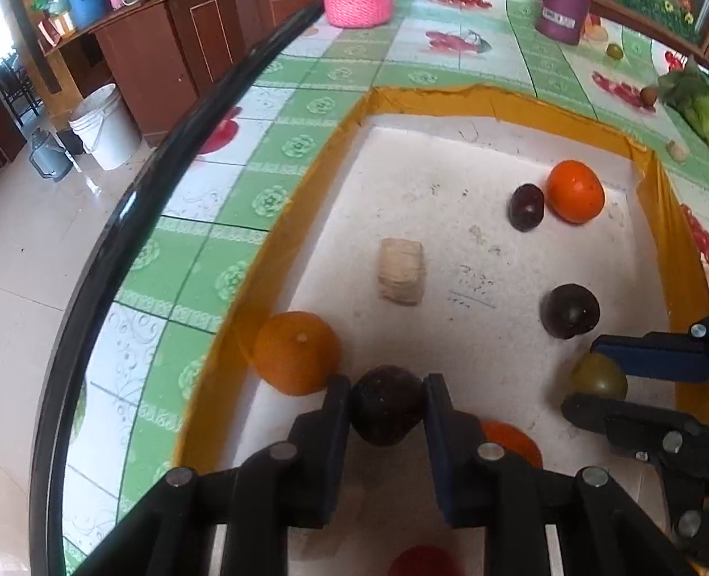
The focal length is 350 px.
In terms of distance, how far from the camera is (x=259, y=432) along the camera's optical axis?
129 millimetres

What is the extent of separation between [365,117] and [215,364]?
157 mm

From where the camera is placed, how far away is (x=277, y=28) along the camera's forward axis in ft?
1.021

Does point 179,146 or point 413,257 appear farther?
point 179,146

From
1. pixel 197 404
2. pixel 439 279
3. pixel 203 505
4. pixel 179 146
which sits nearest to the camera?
pixel 203 505

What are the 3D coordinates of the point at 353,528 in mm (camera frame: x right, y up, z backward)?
(-2, -91, -110)

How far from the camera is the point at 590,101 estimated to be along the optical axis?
23.3 centimetres

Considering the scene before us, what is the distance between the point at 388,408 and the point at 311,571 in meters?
0.076

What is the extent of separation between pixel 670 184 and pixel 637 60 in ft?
1.365

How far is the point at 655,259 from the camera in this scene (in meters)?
0.136

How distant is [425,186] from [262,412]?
141 mm

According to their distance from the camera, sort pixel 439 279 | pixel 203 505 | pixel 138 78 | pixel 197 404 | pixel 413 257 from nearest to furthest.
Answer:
pixel 203 505, pixel 197 404, pixel 413 257, pixel 439 279, pixel 138 78

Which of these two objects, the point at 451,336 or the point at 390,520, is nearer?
the point at 390,520

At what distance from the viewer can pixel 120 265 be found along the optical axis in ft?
0.556

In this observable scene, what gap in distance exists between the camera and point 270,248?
0.422 feet

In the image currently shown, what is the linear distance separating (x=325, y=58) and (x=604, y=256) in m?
0.279

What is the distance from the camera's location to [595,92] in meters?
0.244

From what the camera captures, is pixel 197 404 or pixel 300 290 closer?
pixel 197 404

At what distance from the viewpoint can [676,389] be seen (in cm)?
10.5

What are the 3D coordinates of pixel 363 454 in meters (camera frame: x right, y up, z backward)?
(0.003, -0.064, -0.124)

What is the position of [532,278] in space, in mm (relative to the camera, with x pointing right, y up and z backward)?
(86, 5, -154)

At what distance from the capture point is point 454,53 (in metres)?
0.269

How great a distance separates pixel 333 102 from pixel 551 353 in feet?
0.714
